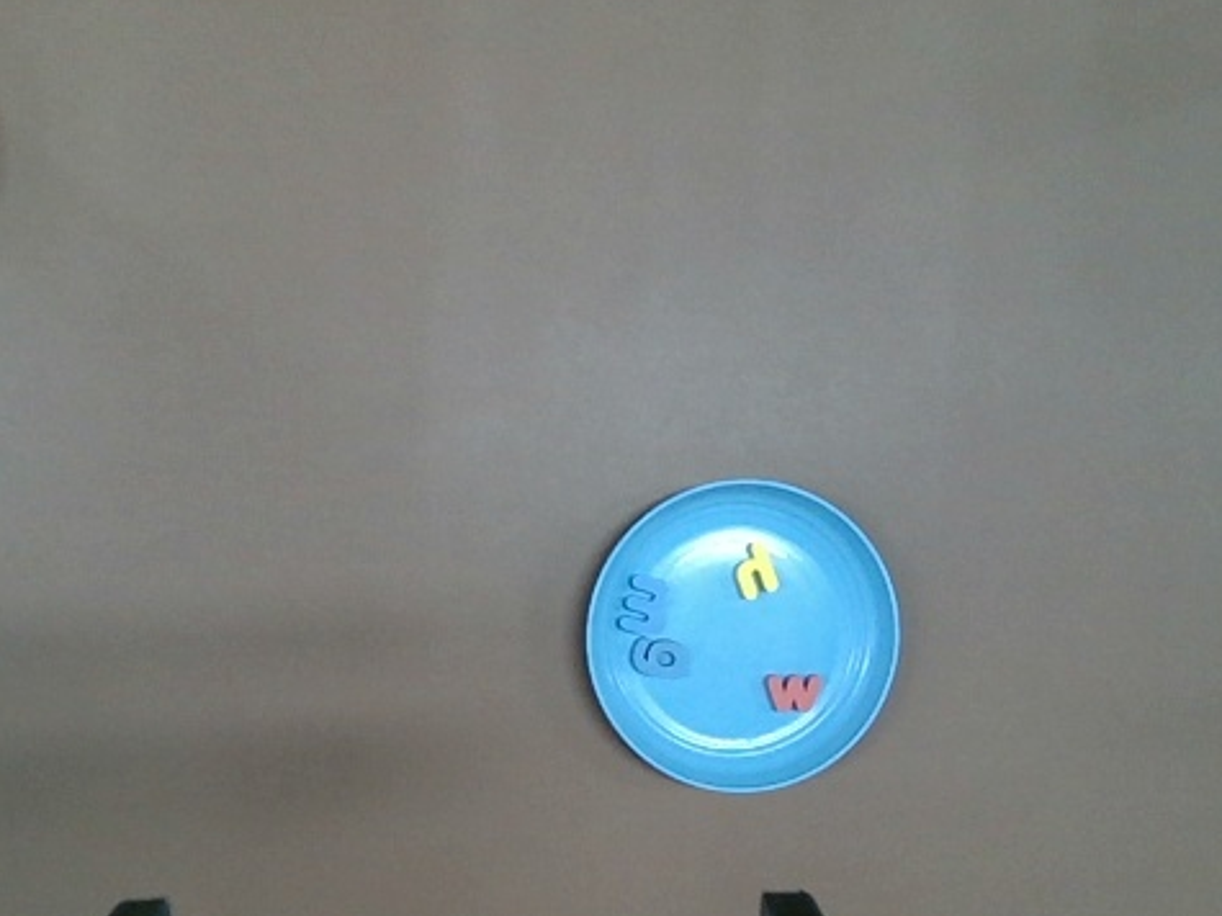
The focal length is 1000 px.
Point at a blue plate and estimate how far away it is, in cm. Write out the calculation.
Pixel: (744, 626)
Edge pixels: (587, 636), (899, 636)
Size in the image = 899 - 587 = 312 px
Physical size: about 19.7 cm
Depth = focal length * physical size / size in the image = 1000 * 19.7 / 312 = 63.1 cm
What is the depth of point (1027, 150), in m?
0.630
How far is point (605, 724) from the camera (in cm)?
64.8
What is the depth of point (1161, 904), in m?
0.665
